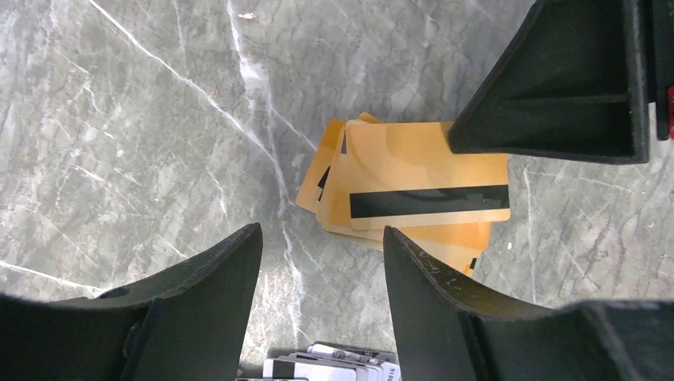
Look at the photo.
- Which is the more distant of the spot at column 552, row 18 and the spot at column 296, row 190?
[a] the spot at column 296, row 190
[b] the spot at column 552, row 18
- a
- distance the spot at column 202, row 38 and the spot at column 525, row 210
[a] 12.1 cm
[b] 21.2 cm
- b
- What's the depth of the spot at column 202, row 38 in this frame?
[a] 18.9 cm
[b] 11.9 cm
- a
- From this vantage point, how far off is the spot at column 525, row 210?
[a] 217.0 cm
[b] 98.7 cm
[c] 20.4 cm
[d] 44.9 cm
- c
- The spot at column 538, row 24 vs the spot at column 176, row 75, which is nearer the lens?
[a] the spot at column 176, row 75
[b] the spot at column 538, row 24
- b
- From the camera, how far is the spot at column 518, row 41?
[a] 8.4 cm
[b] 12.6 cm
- b
